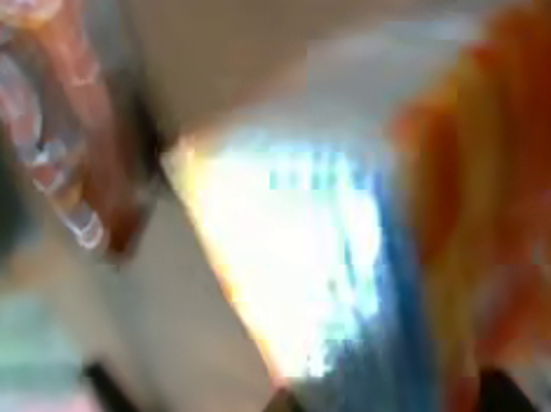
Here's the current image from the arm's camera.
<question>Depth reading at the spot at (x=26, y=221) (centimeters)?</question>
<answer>Relative to the camera, the spot at (x=26, y=221) sits at a depth of 63.5 centimeters.</answer>
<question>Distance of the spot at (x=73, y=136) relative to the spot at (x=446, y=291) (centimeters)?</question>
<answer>The spot at (x=446, y=291) and the spot at (x=73, y=136) are 19.6 centimeters apart.</answer>
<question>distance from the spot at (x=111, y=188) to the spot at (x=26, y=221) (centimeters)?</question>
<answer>The distance of the spot at (x=111, y=188) from the spot at (x=26, y=221) is about 40.3 centimeters.</answer>
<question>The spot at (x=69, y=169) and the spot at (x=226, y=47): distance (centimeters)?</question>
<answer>The distance of the spot at (x=69, y=169) from the spot at (x=226, y=47) is about 9.4 centimeters.</answer>
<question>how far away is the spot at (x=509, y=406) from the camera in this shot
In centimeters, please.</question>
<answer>From where the picture was taken, the spot at (x=509, y=406) is about 8.0 centimeters away.</answer>
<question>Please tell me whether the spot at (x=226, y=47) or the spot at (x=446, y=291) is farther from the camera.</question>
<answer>In terms of distance to the camera, between the spot at (x=226, y=47) and the spot at (x=446, y=291) the larger belongs to the spot at (x=226, y=47).</answer>
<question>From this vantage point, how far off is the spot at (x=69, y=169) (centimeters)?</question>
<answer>The distance from the camera to the spot at (x=69, y=169) is 25.2 centimeters.</answer>
